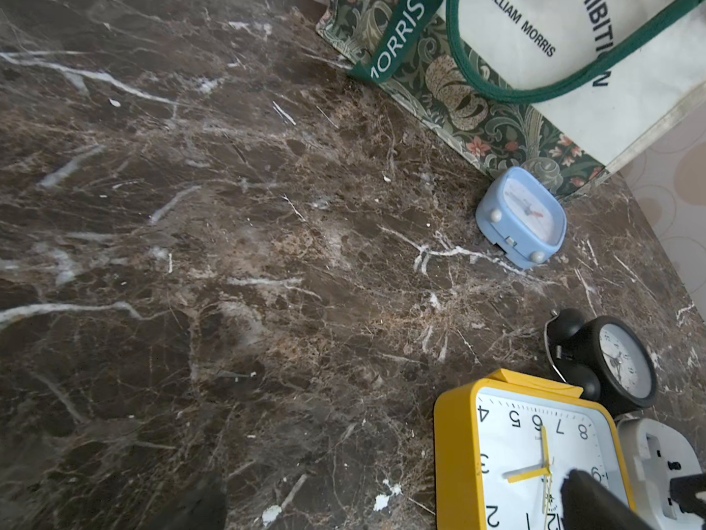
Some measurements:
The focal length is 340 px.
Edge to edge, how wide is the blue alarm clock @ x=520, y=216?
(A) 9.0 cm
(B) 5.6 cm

(A)

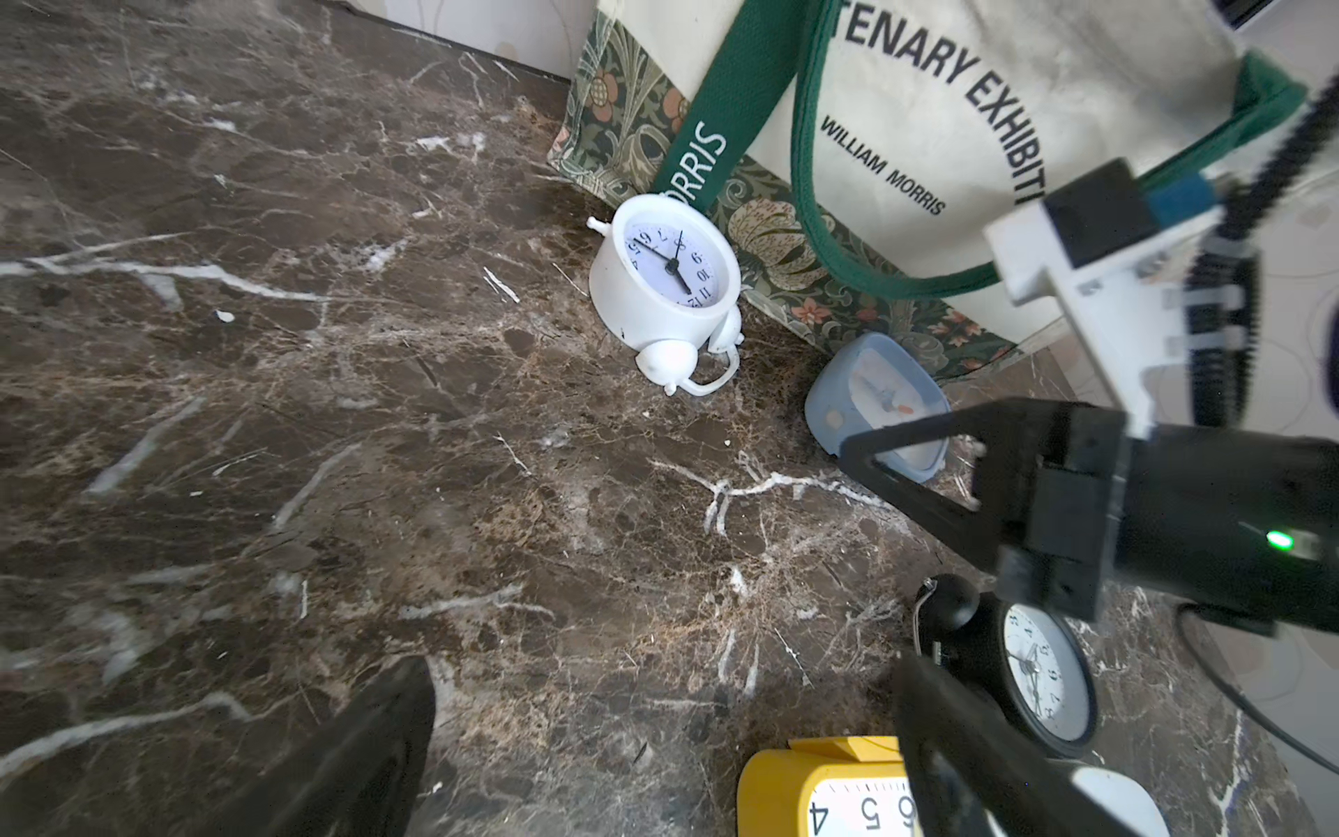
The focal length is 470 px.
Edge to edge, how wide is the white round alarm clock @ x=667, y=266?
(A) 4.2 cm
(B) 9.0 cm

(B)

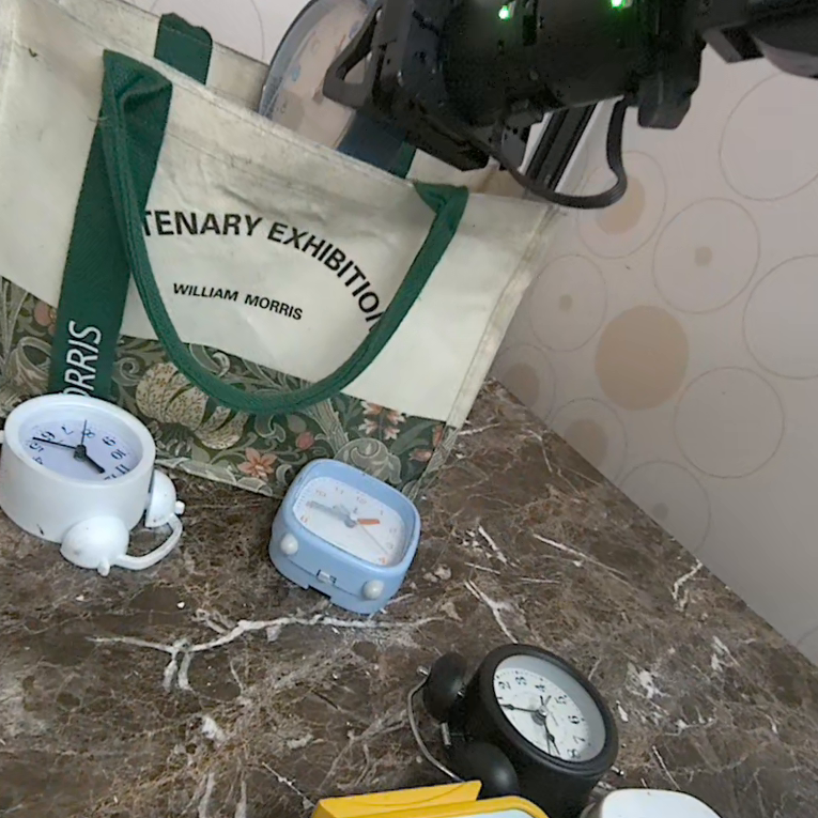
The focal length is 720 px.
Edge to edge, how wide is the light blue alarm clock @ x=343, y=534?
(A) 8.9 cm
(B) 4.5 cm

(A)

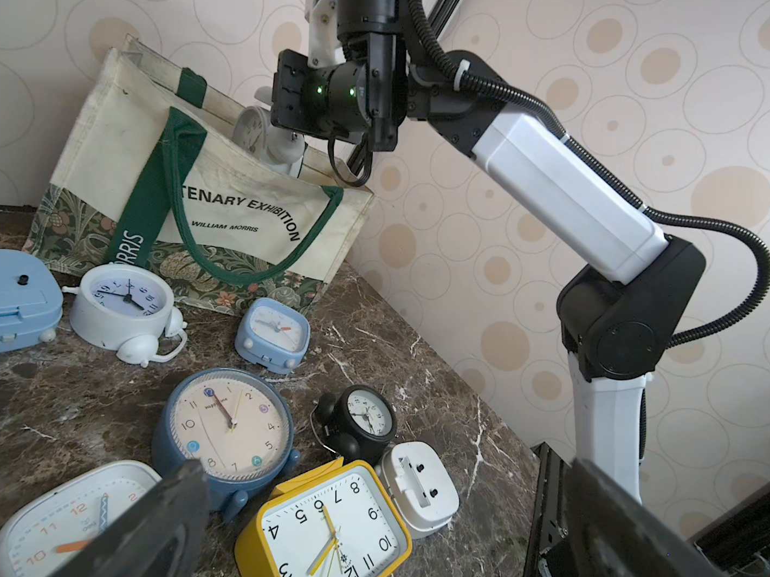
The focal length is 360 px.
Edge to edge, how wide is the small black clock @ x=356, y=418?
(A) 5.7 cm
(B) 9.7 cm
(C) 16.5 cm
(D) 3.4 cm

(B)

